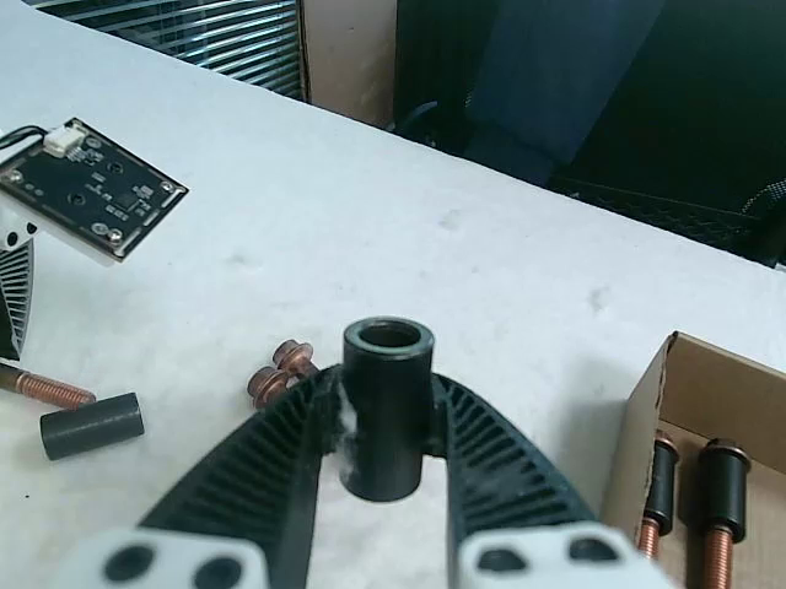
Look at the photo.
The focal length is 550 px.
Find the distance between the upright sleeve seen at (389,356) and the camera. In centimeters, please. 11.8 centimeters
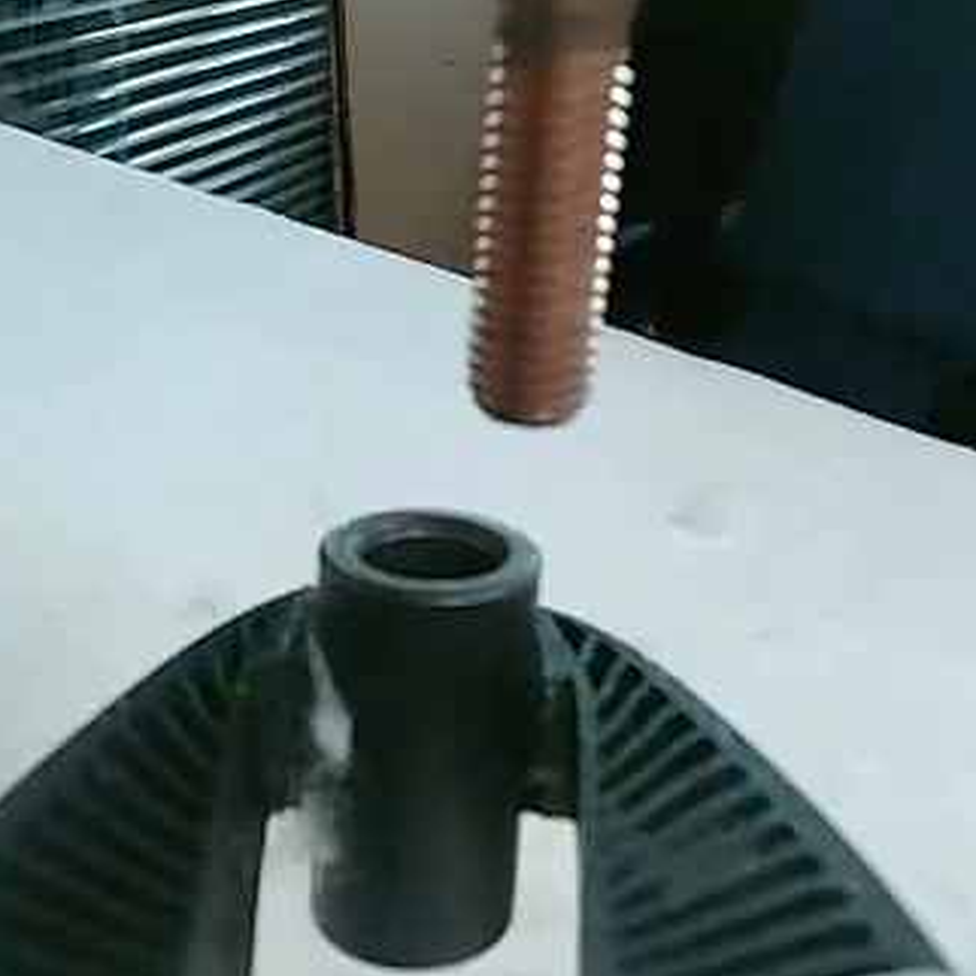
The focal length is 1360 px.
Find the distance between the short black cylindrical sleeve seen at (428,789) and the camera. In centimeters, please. 12.1 centimeters
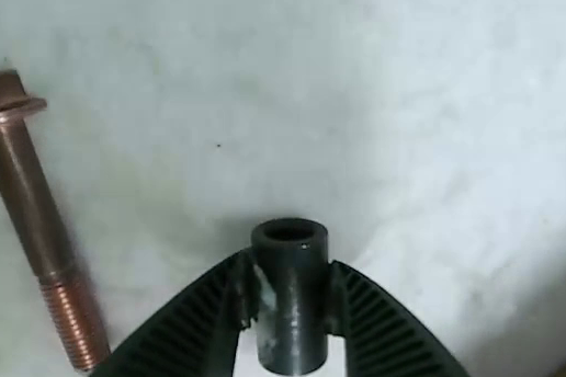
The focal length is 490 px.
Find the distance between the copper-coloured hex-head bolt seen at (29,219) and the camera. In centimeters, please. 12.1 centimeters
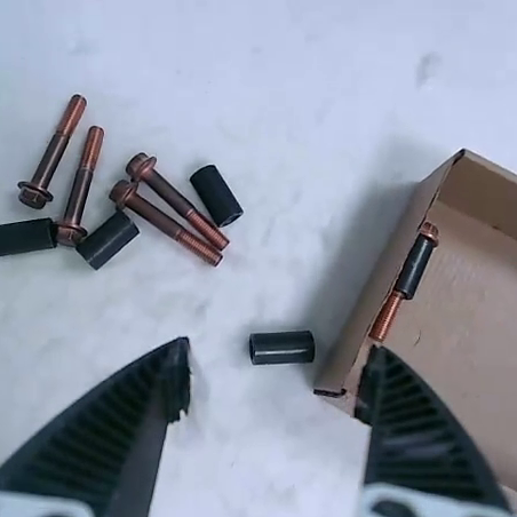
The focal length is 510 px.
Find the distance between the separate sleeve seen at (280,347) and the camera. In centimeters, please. 28.1 centimeters
